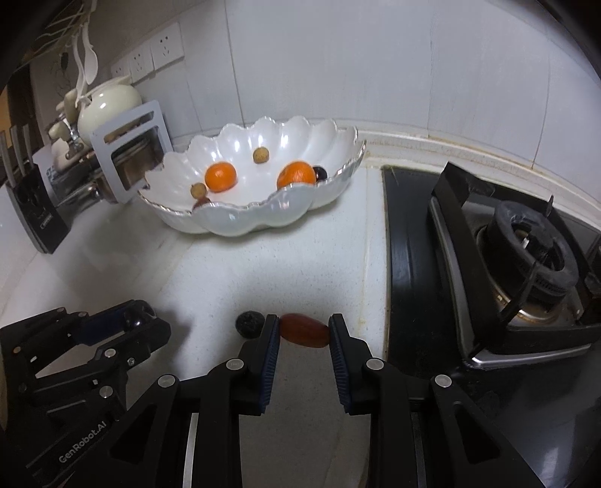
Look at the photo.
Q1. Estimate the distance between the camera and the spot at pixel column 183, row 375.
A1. 13.9 cm

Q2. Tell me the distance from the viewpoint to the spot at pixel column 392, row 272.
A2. 18.8 cm

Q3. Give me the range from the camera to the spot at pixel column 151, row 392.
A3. 5.7 cm

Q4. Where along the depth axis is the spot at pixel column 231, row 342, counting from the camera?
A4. 15.9 cm

